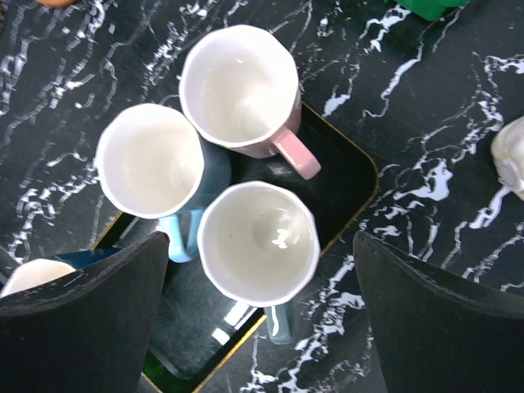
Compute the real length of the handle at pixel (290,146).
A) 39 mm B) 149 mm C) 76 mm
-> A)
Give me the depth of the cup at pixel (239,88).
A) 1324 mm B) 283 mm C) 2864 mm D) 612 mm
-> B)
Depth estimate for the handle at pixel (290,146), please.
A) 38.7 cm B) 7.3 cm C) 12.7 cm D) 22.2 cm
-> D)
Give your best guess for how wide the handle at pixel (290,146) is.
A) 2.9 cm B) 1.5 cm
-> B)
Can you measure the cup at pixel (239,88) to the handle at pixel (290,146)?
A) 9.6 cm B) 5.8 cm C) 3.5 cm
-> A)
